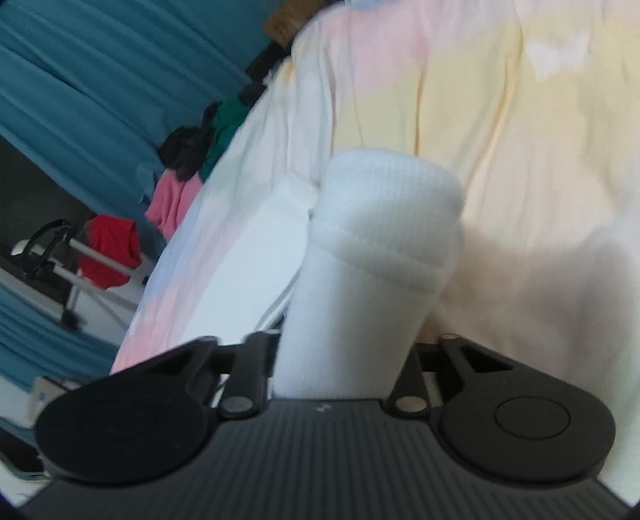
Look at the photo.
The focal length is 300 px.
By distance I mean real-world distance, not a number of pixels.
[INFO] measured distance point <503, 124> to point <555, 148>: 5 cm
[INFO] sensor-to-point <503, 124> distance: 18 cm
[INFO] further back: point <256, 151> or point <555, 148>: point <256, 151>
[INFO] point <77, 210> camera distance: 118 cm
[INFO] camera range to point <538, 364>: 11 cm
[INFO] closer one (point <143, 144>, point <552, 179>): point <552, 179>
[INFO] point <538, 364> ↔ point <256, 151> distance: 40 cm
